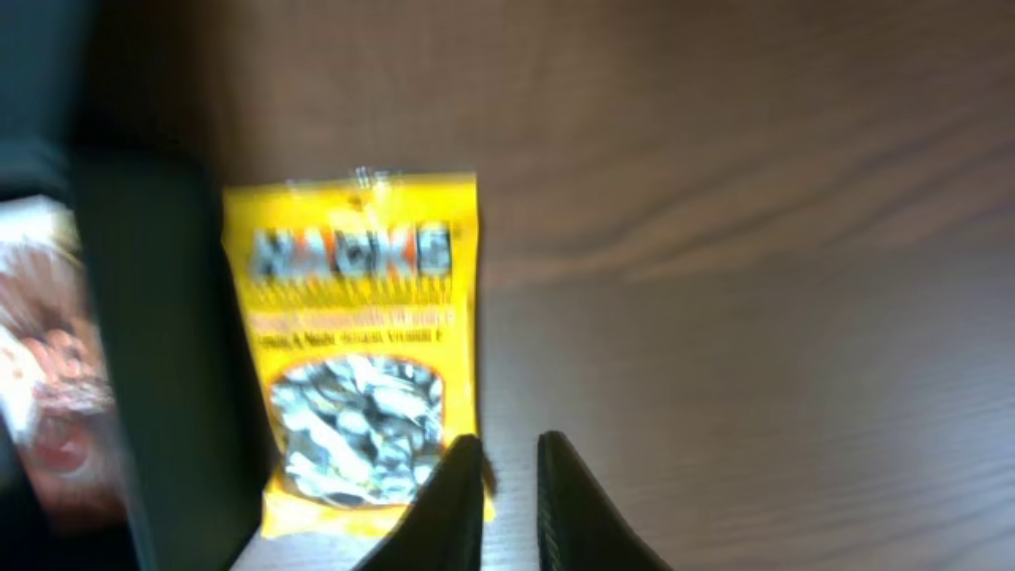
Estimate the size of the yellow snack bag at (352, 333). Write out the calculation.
Actual size: about 16.8 cm
Endpoints: (350, 180), (355, 533)
Apparent size = sqrt((355 - 350)^2 + (533 - 180)^2) = 353 px
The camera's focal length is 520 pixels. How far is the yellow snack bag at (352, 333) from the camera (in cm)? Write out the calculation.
Depth = focal length * actual size / apparent size = 520 * 16.8 / 353 = 24.7 cm
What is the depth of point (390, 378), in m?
0.230
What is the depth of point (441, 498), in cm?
6.8
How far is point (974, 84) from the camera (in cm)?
22.6
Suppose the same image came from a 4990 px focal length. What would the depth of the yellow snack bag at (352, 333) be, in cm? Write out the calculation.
Depth = focal length * actual size / apparent size = 4990 * 16.8 / 353 = 237.5 cm
